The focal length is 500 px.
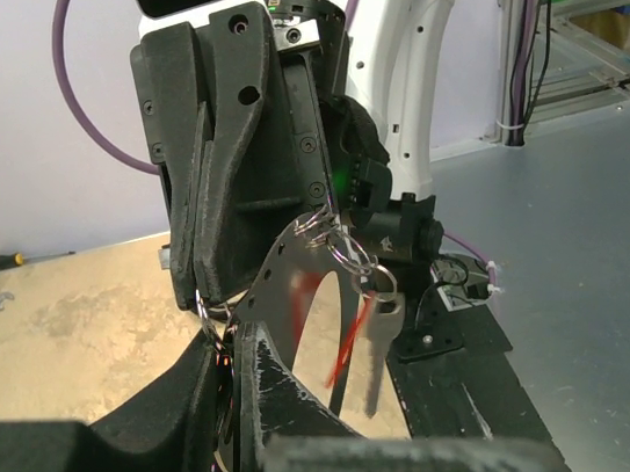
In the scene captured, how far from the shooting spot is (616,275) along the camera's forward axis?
1.892 ft

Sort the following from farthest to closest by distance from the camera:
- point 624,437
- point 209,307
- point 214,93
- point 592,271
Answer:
1. point 592,271
2. point 624,437
3. point 214,93
4. point 209,307

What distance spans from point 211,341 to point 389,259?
15.60 inches

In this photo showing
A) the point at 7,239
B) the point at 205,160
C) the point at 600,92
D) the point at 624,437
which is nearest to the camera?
the point at 205,160

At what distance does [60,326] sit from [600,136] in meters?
0.83

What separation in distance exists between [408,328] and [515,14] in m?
0.45

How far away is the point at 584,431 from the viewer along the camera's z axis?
44.5 centimetres

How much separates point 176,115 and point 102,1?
0.56 meters

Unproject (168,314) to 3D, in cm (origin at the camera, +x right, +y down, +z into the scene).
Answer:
(-19.2, 10.3, 63.5)

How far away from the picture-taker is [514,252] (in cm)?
62.7

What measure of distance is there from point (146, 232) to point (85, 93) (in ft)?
0.83

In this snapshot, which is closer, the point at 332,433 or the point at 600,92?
the point at 332,433

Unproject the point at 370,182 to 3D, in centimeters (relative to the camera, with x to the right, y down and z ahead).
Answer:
(3.4, -3.3, 32.0)

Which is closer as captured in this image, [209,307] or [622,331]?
[209,307]

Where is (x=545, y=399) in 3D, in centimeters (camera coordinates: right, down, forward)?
(20.9, 14.9, 47.2)

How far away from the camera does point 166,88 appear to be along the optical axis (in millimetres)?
178

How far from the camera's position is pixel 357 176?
314mm

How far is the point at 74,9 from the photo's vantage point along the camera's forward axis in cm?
61.7

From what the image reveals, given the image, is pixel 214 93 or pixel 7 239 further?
pixel 7 239

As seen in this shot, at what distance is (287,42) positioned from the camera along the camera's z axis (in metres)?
0.20

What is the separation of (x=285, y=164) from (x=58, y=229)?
75.1 cm

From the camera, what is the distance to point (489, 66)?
764mm

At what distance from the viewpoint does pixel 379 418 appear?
19.17 inches
